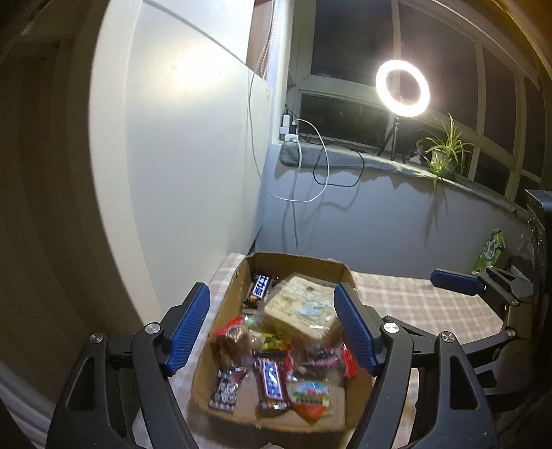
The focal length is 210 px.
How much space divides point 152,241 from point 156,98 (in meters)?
0.14

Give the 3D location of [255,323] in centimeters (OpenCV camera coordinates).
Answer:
(-2.3, 13.0, 27.7)

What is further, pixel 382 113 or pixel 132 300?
pixel 382 113

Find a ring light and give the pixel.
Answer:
(402, 88)

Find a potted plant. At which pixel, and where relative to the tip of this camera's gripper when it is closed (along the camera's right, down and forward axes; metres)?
[445, 149], offset (0.697, -0.359, 0.466)

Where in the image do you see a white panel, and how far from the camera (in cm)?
[179,155], 21.7 cm

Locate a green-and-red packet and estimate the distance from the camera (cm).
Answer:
(311, 399), 16.4 cm

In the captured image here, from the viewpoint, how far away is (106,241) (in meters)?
0.12

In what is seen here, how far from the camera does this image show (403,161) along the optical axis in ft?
2.53

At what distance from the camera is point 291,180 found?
73.8 cm

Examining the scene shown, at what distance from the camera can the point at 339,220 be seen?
2.545ft

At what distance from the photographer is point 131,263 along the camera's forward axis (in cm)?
15.2

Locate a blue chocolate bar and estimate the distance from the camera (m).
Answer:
(261, 287), 0.321 m

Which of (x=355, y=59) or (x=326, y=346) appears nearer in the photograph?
(x=326, y=346)

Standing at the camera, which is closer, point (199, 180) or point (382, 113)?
point (199, 180)

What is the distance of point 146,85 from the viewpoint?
0.13m

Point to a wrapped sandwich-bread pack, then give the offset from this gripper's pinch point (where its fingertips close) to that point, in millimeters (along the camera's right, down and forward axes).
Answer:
(300, 307), offset (36, 63, 122)

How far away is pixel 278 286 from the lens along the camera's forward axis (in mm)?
288

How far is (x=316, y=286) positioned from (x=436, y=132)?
5.277ft

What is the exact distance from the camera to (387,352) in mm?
61

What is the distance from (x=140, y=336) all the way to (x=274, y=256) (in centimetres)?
28.5

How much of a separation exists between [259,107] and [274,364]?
558 mm

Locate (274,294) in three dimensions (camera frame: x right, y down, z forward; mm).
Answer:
(4, 89, 282)
